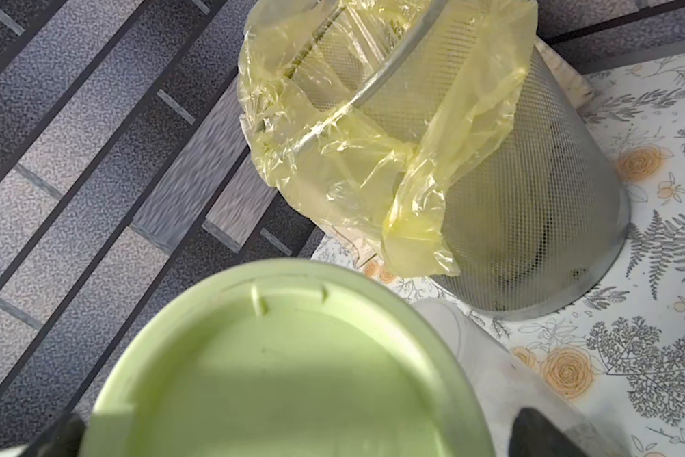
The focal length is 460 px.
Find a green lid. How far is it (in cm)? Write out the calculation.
Pixel: (288, 442)
Endpoints: (90, 420), (484, 420)
Size in the image = 484 - 90 = 394 px
Physical size ≈ 7.6 cm
Depth = focal length * physical size / size in the image = 460 * 7.6 / 394 = 8.9 cm
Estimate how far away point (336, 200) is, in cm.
33.0
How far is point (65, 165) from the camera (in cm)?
66.1
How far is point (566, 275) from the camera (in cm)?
38.4
